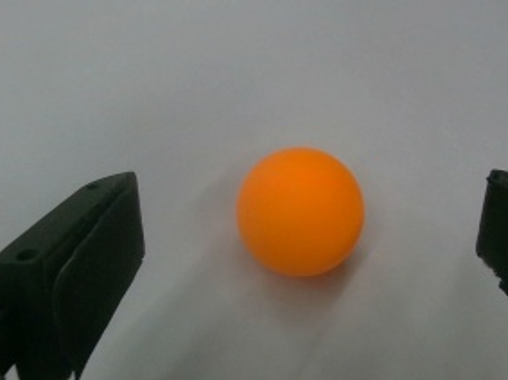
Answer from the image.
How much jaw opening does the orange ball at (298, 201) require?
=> 0.037 metres
